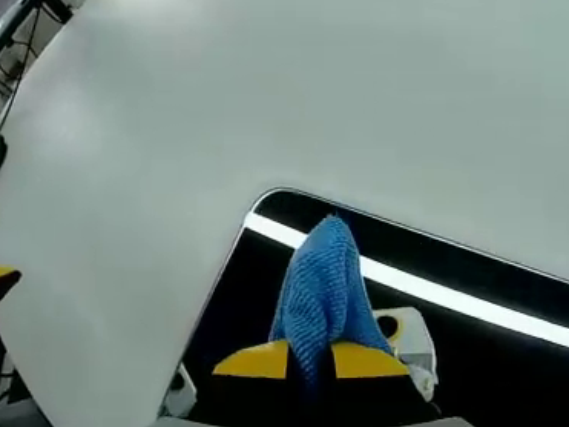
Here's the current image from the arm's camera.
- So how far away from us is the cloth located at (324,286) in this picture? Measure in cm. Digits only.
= 10.8
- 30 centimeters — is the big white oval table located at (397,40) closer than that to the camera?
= yes
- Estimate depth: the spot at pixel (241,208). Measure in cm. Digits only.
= 17.4
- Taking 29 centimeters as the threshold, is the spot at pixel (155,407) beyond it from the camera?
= no
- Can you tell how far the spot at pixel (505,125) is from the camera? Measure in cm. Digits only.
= 14.6
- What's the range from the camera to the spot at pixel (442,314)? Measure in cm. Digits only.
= 12.2
